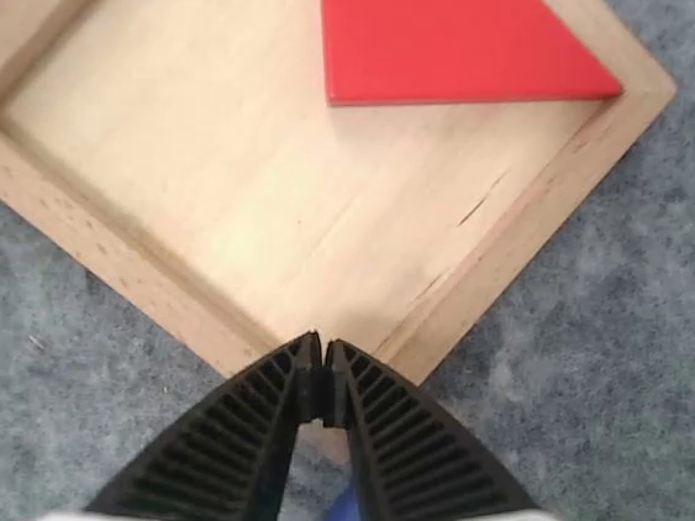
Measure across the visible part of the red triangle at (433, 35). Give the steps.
Actual span ~ 5.7 cm
Opposite edges: (325, 35), (573, 35)
Span in the image = 573 - 325 = 248 px
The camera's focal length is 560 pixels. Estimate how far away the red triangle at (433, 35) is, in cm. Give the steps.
Depth = focal length * actual span / span in the image = 560 * 5.7 / 248 = 12.9 cm
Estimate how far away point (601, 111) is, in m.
0.134
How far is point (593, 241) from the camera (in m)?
0.144
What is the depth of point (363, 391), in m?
0.109
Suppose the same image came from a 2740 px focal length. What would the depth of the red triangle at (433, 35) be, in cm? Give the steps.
Depth = focal length * actual span / span in the image = 2740 * 5.7 / 248 = 63.0 cm
